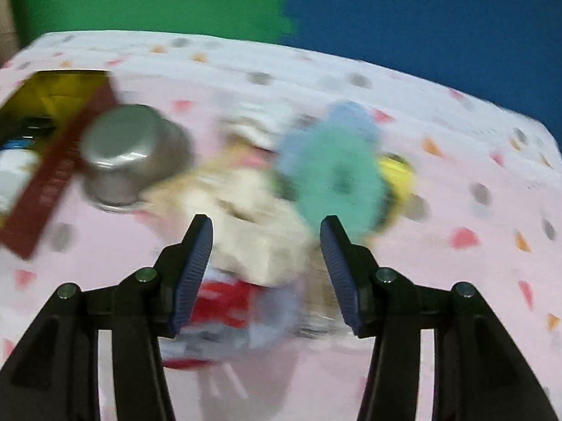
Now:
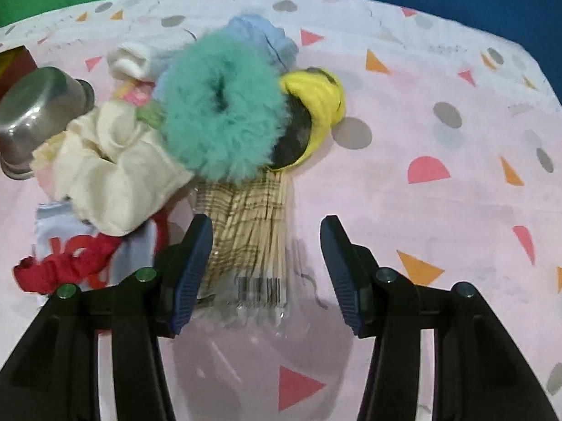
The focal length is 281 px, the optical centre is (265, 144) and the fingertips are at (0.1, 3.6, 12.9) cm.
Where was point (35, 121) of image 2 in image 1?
[140, 162]
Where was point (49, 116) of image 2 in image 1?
[155, 159]
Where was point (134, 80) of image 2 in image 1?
[252, 145]
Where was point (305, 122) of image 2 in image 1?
[387, 200]
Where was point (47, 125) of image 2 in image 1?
[152, 167]
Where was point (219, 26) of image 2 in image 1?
[314, 101]
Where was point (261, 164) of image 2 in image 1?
[361, 233]
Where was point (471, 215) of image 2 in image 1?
[490, 273]
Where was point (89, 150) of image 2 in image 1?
[222, 208]
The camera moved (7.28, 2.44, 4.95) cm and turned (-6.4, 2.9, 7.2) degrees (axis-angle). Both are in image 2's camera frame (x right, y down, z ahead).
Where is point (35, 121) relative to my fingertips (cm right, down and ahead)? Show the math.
Match in image 1: (140, 162)
Lens distortion: too large to triangulate
Estimated depth: about 17.5 cm
Right of the camera: about -19.3 cm
Down from the camera: about -1.9 cm
From the fingertips = (right, down, depth) - fingertips = (-19.3, -1.9, 17.5) - (0.1, 3.6, 12.9) = (-19.4, -5.5, 4.6) cm
Would the fingertips close on that exact spot? no
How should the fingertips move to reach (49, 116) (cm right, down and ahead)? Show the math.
Match in image 1: (155, 159)
Lens distortion: too large to triangulate
Estimated depth: about 18.4 cm
Right of the camera: about -18.3 cm
Down from the camera: about -2.4 cm
From the fingertips = (right, down, depth) - fingertips = (-18.3, -2.4, 18.4) - (0.1, 3.6, 12.9) = (-18.4, -6.0, 5.5) cm
Would the fingertips close on that exact spot? no
